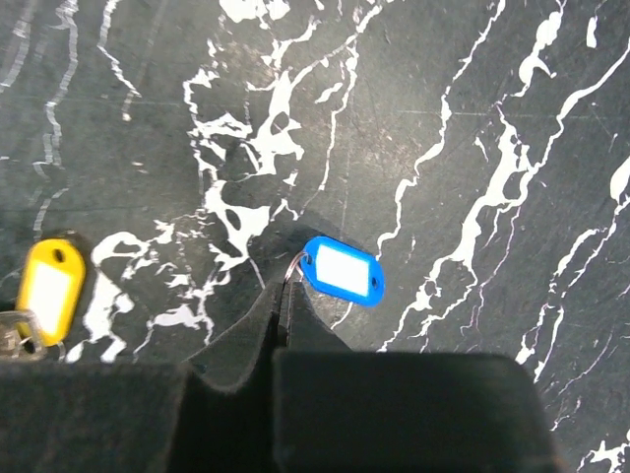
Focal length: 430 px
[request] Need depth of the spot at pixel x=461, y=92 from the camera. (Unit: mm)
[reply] I'd estimate 176 mm.
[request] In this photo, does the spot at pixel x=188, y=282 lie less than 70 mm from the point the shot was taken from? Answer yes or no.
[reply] No.
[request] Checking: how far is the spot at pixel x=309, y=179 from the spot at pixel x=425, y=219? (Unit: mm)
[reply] roughly 54 mm
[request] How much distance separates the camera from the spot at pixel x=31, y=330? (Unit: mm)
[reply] 166 mm from the camera.
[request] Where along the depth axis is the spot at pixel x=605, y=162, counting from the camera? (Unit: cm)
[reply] 19.3 cm or so.
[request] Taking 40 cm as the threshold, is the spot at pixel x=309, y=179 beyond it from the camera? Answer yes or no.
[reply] No.
